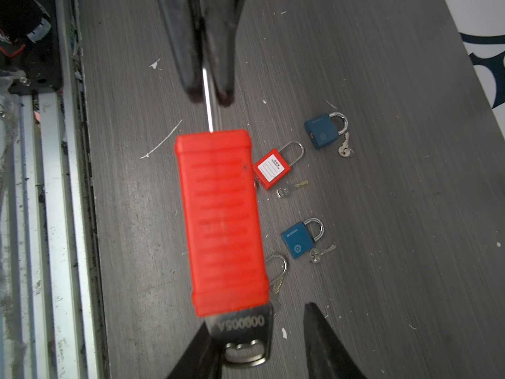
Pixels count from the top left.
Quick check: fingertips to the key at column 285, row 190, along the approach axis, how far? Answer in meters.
Close to 0.226 m.
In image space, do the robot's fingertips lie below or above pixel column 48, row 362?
In the picture, the robot's fingertips are above pixel column 48, row 362.
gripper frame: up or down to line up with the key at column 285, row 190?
It's down in the gripper's frame.
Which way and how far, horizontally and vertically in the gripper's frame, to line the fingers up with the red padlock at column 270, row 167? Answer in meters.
Move 0.009 m right and 0.023 m down.
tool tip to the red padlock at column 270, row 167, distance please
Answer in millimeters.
226 mm in a straight line.
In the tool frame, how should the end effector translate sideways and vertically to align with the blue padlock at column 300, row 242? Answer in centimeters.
Move 5.0 cm right and 10.7 cm down.
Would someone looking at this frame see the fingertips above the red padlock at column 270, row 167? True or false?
False.
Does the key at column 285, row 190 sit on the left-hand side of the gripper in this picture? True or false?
False
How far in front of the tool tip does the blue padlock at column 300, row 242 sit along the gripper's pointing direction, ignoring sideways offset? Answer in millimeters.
Still 172 mm.
